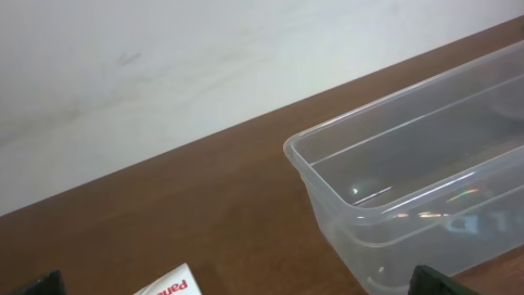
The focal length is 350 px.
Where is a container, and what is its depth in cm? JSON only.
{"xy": [407, 150], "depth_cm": 33.0}
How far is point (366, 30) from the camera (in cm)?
60.7
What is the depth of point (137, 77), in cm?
56.4
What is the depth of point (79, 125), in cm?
57.9
